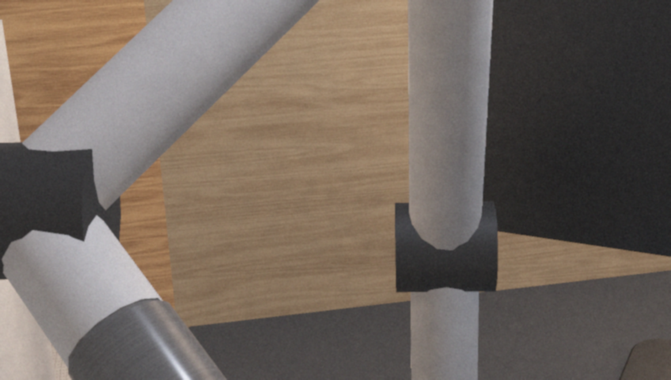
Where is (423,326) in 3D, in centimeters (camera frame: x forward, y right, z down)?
(67.7, 5.7, 8.9)

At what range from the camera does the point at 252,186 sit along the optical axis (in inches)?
37.19

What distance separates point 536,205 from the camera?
756 millimetres

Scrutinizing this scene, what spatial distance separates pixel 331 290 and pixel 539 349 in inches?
8.84

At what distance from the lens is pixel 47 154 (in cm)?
42.4

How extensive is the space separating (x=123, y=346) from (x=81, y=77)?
6.006 ft

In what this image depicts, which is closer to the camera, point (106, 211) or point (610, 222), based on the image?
point (106, 211)

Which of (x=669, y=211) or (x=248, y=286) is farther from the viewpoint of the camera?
(x=248, y=286)

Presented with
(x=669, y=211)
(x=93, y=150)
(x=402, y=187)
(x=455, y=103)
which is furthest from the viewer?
(x=402, y=187)

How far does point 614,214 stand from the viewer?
0.73 metres

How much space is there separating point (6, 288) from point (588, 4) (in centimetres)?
43.3

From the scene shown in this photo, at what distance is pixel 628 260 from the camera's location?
1045 mm

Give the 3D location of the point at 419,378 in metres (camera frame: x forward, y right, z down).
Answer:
(0.693, 0.056, 0.125)

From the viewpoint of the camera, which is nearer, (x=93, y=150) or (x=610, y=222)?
(x=93, y=150)

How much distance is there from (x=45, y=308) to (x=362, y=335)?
19.86 inches

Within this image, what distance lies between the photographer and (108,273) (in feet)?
1.34

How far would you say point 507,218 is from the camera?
769mm

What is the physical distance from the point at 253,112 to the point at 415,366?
1.041ft

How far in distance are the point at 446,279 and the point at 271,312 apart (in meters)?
0.37

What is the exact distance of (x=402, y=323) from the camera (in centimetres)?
90.4

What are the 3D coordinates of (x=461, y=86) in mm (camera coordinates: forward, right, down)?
(568, 69, -56)

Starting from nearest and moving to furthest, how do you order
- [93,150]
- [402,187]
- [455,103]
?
[93,150] → [455,103] → [402,187]

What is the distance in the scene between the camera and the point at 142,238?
2290 millimetres
